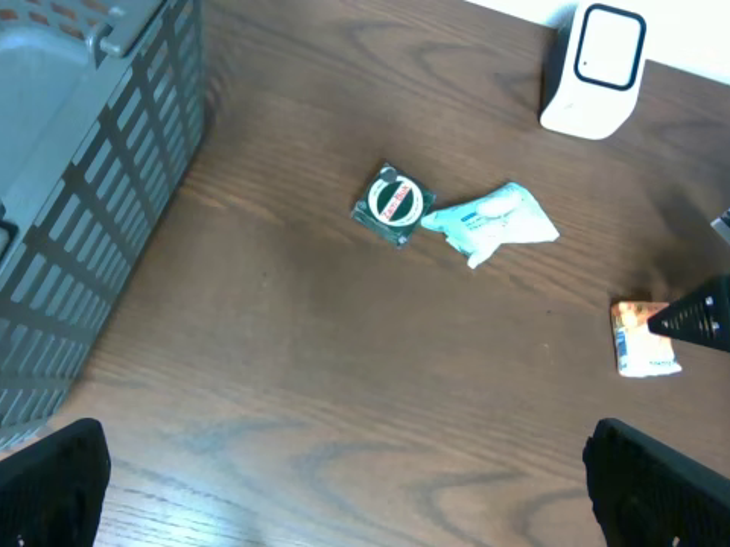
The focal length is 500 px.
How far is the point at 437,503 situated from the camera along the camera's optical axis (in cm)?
45.5

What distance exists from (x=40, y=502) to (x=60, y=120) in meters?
0.188

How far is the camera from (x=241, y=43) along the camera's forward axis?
21.15 inches

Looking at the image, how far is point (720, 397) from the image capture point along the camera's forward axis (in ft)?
1.755

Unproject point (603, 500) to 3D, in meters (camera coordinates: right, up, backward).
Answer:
(0.042, -0.041, -0.089)

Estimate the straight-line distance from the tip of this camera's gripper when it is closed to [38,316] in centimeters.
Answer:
25.3

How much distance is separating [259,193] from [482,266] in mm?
244

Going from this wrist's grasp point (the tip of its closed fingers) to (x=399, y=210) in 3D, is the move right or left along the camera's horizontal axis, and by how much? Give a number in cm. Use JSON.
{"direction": "right", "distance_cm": 3.9}

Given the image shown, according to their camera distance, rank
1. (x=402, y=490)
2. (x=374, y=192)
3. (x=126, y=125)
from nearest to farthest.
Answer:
(x=126, y=125)
(x=402, y=490)
(x=374, y=192)

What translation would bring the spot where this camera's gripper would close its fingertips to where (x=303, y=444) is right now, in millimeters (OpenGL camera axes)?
(-51, -122, -351)

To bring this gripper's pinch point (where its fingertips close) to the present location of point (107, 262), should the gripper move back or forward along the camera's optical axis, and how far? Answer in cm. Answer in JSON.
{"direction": "forward", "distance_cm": 25.0}

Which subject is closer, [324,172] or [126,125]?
[126,125]

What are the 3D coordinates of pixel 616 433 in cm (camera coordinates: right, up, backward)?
(4.3, -2.8, -8.7)

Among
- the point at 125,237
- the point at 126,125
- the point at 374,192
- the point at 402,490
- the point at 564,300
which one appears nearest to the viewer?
the point at 126,125

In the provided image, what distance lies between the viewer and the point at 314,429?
451 millimetres

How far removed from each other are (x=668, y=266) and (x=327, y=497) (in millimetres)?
446

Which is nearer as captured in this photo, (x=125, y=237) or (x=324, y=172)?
(x=125, y=237)

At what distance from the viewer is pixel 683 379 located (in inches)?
20.98

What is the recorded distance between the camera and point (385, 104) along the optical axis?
55.2 cm

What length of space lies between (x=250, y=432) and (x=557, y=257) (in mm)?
365

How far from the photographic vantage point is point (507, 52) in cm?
60.2

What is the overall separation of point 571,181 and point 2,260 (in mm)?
547

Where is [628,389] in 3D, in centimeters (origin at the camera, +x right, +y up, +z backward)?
(27.1, -12.0, -51.8)

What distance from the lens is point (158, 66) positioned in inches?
11.16

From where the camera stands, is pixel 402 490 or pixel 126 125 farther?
pixel 402 490

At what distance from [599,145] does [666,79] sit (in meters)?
0.148

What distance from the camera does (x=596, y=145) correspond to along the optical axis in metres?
0.591
